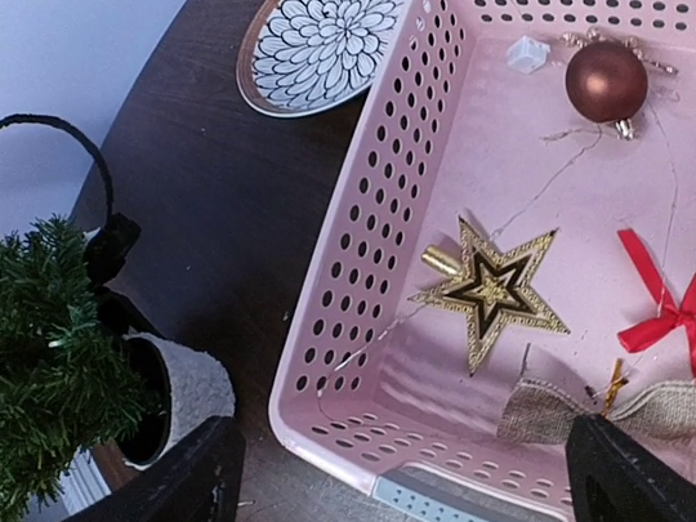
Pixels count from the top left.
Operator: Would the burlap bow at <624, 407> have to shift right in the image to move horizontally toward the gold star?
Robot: no
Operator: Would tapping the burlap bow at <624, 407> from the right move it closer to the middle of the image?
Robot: yes
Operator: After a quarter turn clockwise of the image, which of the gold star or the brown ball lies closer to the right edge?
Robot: the brown ball
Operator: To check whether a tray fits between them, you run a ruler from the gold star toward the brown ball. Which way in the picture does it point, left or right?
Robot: right
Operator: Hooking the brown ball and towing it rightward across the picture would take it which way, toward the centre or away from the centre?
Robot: away from the centre
